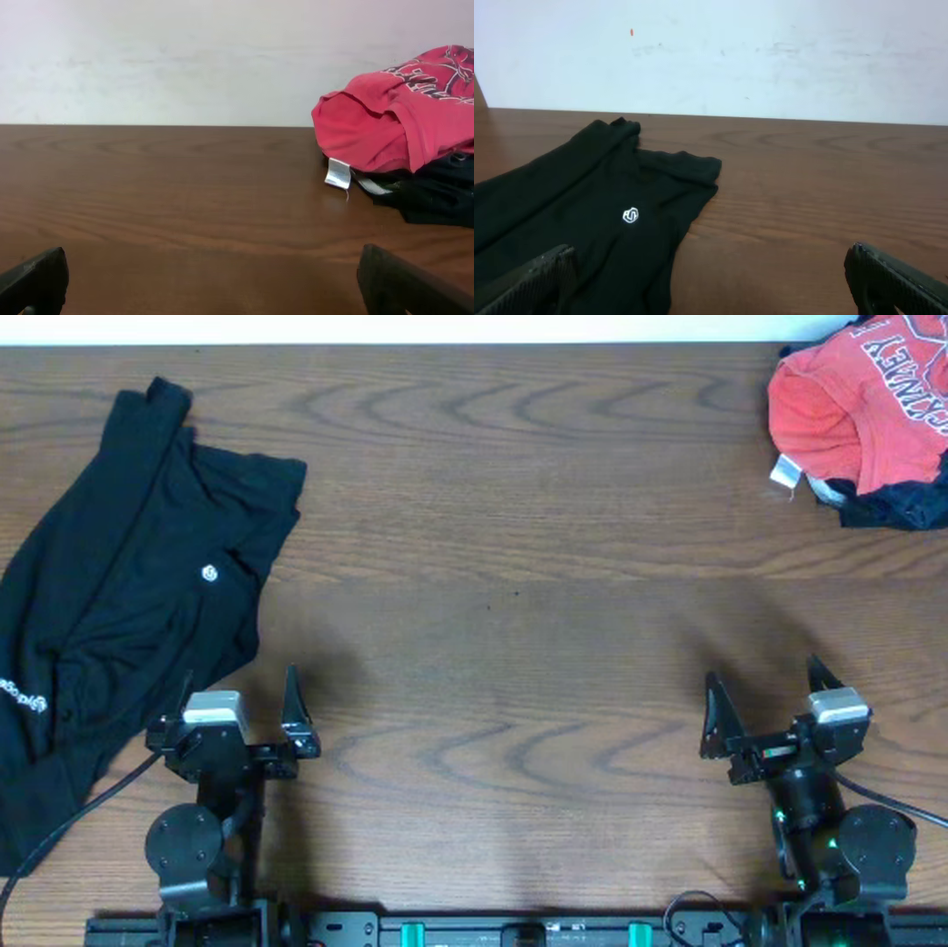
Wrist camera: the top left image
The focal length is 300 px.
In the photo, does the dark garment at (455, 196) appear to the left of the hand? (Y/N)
N
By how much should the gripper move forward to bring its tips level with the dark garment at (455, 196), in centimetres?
Ignoring sideways offset, the dark garment at (455, 196) is ahead of the fingertips along the gripper's axis by 20.3cm.
